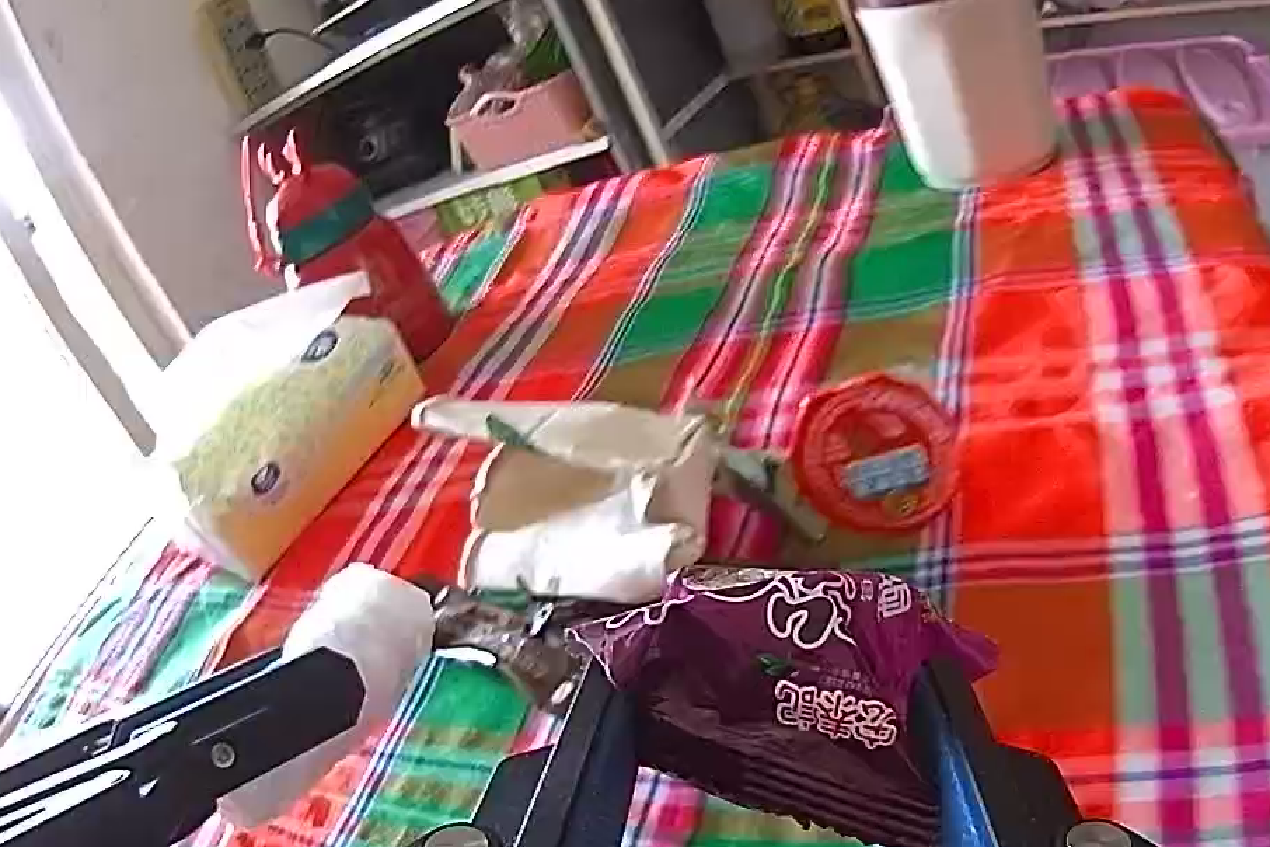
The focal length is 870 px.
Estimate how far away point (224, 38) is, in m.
1.11
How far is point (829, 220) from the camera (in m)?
0.41
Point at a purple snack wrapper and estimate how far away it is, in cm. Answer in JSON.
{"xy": [768, 686], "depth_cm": 10.6}
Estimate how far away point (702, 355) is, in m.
0.35
